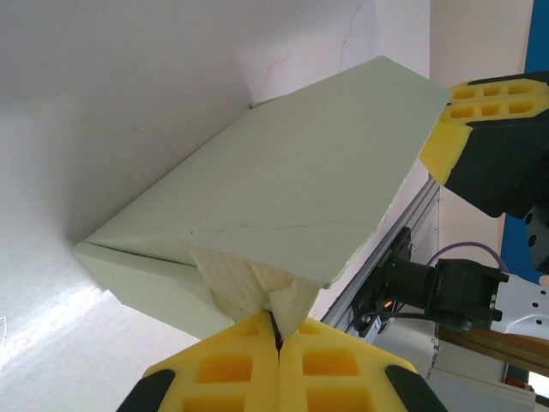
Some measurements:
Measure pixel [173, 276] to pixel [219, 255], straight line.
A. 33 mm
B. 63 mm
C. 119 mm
A

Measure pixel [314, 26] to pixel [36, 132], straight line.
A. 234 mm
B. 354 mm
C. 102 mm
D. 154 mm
A

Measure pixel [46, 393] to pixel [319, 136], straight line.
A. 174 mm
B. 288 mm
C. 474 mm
A

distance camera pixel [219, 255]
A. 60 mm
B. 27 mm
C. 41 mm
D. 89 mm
D

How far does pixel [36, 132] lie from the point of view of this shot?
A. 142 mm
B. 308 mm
A

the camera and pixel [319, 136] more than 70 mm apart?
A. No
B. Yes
B

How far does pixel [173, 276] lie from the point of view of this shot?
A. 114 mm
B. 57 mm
A

